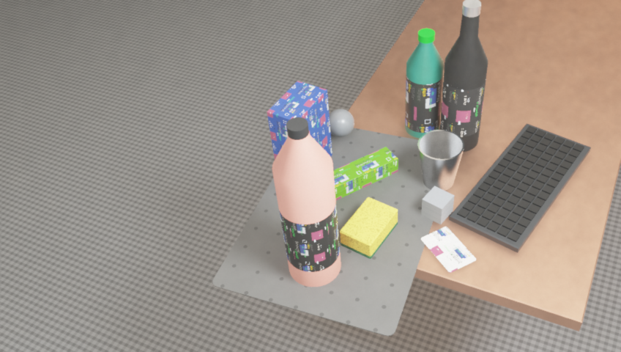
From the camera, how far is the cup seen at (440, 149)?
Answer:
approximately 122.0 cm
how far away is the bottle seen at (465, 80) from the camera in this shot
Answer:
approximately 116.5 cm
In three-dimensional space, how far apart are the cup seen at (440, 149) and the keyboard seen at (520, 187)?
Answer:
approximately 15.8 cm
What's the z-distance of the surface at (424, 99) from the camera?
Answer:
approximately 125.5 cm
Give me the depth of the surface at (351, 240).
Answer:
approximately 110.9 cm
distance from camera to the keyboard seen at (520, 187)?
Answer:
approximately 118.3 cm
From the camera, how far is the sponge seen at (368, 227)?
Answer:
approximately 111.4 cm
